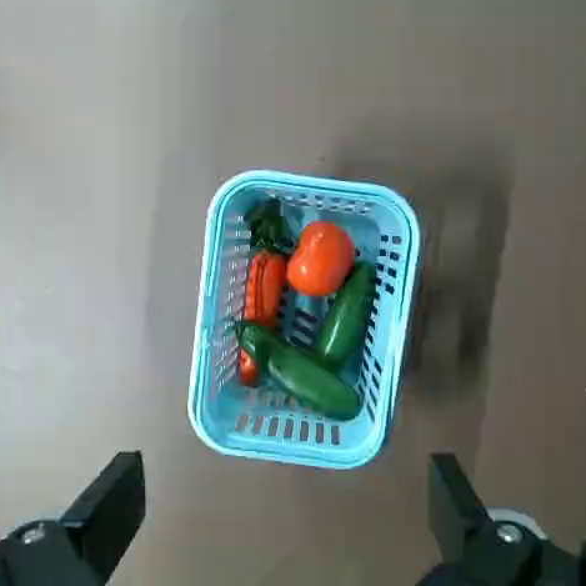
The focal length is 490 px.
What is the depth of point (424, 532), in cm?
64.4
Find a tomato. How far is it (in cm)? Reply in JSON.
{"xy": [322, 259], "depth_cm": 52.6}
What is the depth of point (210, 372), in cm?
48.6
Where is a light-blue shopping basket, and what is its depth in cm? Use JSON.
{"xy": [289, 445], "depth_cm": 47.7}
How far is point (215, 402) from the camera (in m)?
0.510
